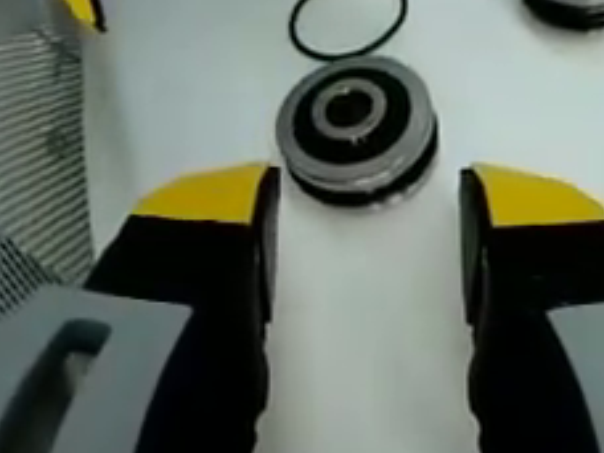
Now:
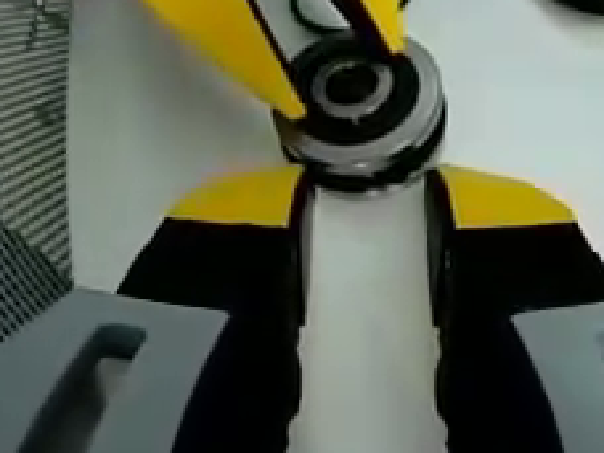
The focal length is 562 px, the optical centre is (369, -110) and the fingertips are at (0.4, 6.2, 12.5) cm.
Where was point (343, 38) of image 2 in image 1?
[340, 65]
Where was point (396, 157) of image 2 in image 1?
[394, 174]
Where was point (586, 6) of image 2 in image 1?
[568, 23]
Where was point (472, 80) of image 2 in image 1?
[463, 98]
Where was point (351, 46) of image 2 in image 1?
[347, 72]
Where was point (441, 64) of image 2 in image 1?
[430, 87]
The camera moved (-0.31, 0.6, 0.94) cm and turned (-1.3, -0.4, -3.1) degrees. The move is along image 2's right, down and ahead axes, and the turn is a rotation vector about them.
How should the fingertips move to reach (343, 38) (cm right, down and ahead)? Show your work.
In image 1: (340, 65)
Lens distortion: too large to triangulate
Depth ≈ 14.2 cm
Right of the camera = (x - centre x) * depth / focal length = (343 - 369) * 14.2 / 562 = -0.7 cm
Down from the camera = (y - centre y) * depth / focal length = (38 - (-110)) * 14.2 / 562 = 3.7 cm
Offset = (right, down, depth) - fingertips = (-0.7, 3.7, 14.2) - (0.4, 6.2, 12.5) = (-1.1, -2.5, 1.7) cm
Between the fingers? no
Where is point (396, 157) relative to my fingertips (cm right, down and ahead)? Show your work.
In image 1: (394, 174)
Lens distortion: too large to triangulate
Depth ≈ 11.5 cm
Right of the camera ≈ 0.6 cm
Down from the camera ≈ 5.9 cm
Offset = (right, down, depth) - fingertips = (0.6, 5.9, 11.5) - (0.4, 6.2, 12.5) = (0.2, -0.3, -1.0) cm
Between the fingers? yes
